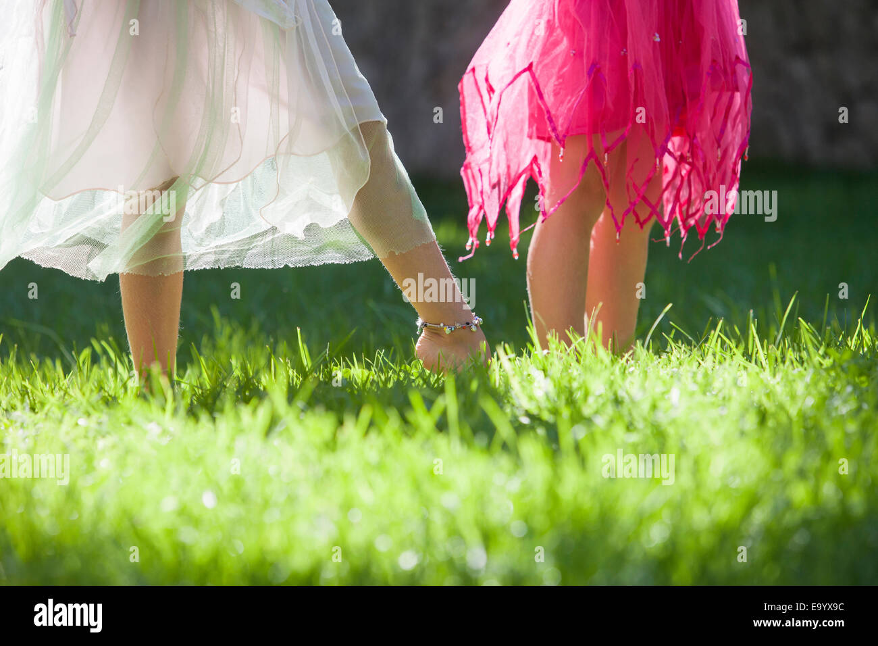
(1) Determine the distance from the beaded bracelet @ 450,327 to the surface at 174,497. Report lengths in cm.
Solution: 43
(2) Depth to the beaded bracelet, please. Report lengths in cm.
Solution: 140
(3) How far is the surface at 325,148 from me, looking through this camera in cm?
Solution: 130
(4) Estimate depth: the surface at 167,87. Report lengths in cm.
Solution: 127
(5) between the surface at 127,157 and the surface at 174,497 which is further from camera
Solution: surface at 127,157
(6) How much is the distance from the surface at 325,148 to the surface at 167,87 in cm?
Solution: 15
